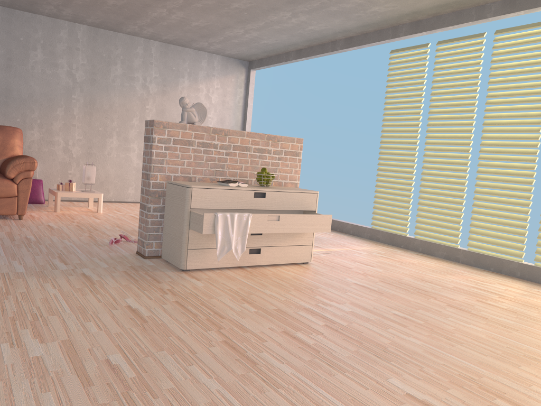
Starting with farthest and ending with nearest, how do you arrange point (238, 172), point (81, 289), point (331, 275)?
1. point (238, 172)
2. point (331, 275)
3. point (81, 289)

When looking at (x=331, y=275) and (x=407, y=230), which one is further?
(x=407, y=230)

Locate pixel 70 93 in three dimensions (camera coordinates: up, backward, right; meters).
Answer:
(1.52, -6.51, -2.78)

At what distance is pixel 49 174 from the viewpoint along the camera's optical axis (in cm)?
649

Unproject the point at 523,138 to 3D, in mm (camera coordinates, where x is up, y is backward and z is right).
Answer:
(569, -4119, 2223)

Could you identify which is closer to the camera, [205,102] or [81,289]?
[81,289]

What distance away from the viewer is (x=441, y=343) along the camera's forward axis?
234cm

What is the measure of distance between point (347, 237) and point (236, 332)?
3572 mm

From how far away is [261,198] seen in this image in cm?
356

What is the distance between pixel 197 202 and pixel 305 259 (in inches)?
43.8

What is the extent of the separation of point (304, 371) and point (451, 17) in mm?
4159

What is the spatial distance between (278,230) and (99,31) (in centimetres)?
481

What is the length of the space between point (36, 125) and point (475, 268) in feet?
18.6

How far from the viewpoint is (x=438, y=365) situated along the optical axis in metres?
2.07

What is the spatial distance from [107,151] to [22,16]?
6.65 feet

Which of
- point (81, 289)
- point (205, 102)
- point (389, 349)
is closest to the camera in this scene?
point (389, 349)

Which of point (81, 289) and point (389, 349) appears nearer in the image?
point (389, 349)

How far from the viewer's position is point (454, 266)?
440cm

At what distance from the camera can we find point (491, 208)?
435 cm

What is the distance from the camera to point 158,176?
3.57 metres

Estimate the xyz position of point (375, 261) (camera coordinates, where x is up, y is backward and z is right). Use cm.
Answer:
(-53, -429, 97)

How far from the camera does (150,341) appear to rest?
2050mm

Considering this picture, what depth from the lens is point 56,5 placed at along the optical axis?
18.7ft
